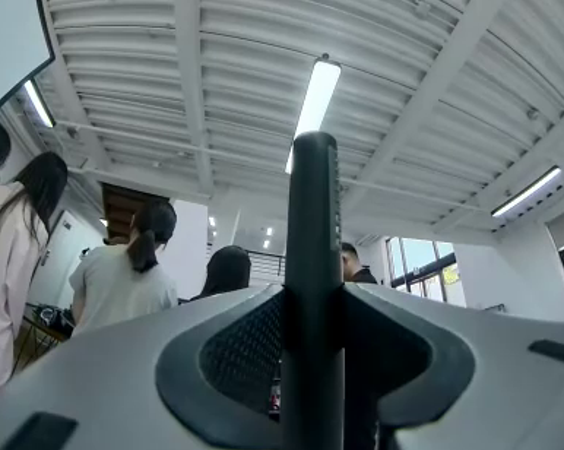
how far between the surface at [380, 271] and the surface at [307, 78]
22.0ft
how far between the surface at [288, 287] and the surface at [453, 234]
14.8ft
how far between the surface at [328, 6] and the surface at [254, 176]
6.7ft
